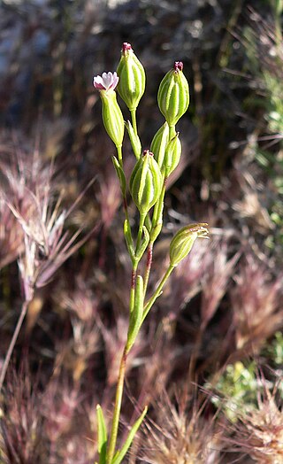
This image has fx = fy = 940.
**Question:** What's the span of the narrow green leaf at column 136, row 313 along its longest direction?
1. 26 millimeters 2. 13 millimeters
**Answer:** 2

**Question:** Tell me how wide the unripe seed pod at column 130, row 77 is. (in millimetres)
**Answer:** 4 millimeters.

**Question:** The unripe seed pod at column 130, row 77 length? (in millimetres)
**Answer:** 12 millimeters.

